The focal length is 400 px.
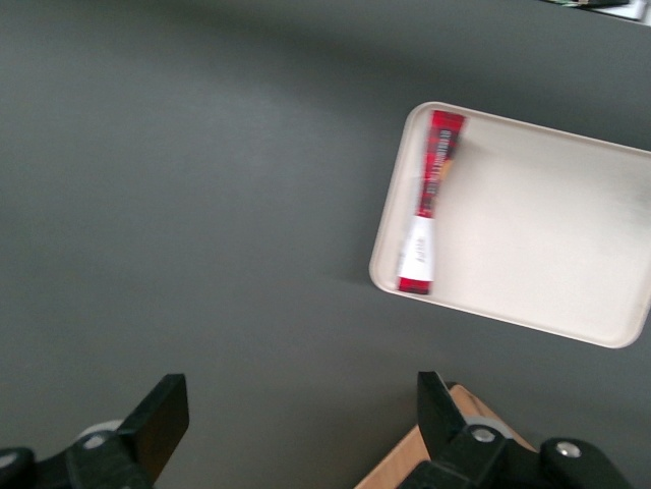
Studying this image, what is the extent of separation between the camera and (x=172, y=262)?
58.4 cm

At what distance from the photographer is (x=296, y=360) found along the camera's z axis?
0.585 m

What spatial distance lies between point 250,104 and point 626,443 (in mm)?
714

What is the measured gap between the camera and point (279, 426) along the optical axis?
59.9 cm

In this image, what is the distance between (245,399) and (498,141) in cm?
52.0

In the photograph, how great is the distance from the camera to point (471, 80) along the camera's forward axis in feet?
1.718

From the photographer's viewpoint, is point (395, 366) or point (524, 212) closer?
point (524, 212)

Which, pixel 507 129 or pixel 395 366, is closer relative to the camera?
pixel 507 129

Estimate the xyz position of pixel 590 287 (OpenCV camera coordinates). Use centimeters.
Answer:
(36.1, 5.2, 54.0)

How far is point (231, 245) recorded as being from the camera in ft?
1.882

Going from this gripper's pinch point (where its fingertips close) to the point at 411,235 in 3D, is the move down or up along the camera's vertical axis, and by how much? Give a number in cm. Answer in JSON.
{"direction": "up", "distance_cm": 6.8}

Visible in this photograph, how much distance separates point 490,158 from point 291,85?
29.0 cm

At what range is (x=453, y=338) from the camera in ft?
1.847

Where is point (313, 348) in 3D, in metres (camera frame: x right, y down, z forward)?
(-0.022, 0.146, 0.581)

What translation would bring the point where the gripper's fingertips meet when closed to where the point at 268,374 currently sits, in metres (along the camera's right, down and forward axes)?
(-0.078, 0.134, 0.427)

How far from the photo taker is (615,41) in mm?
504

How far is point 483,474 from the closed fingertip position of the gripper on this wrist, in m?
0.090

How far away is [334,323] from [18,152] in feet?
1.751

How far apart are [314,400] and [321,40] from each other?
513mm

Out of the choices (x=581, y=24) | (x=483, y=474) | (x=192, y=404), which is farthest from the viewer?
(x=192, y=404)

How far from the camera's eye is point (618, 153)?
0.518 m

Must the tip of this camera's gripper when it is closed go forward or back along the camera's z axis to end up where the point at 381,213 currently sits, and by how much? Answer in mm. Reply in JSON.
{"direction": "forward", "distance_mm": 388}

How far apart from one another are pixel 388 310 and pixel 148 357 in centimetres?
37.3

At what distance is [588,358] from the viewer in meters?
0.550

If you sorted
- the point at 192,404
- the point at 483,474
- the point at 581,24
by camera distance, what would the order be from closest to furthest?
the point at 483,474 → the point at 581,24 → the point at 192,404

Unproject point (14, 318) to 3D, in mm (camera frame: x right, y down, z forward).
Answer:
(-492, 107, 616)
